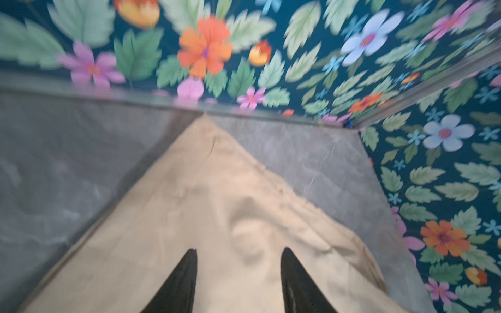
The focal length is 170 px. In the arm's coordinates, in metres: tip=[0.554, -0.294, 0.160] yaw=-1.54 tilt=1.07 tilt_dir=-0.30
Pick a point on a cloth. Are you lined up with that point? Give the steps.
Cloth: at (207, 201)
Where the gripper would land, going straight down: (177, 263)
Offset right in the picture ≈ 0.028 m
Offset up in the picture ≈ 0.067 m
Picture right, in the arm's axes = (cos(yaw), sin(yaw)) = (cos(-1.54), sin(-1.54)) = (0.031, -1.000)
Picture up, in the arm's axes = (-sin(yaw), cos(yaw)) = (1.000, 0.031)
Move = offset right * picture right + offset up * picture up = 0.028 * (0.031, -1.000) + 0.067 * (1.000, 0.031) = (0.068, -0.026) m
Target = tip + move = (0.554, -0.294) + (0.068, -0.026) = (0.622, -0.320) m
Length of the move = sqrt(0.068^2 + (-0.026)^2) = 0.073 m
Lined up (within 0.02 m)? 0.073 >= 0.02, so no
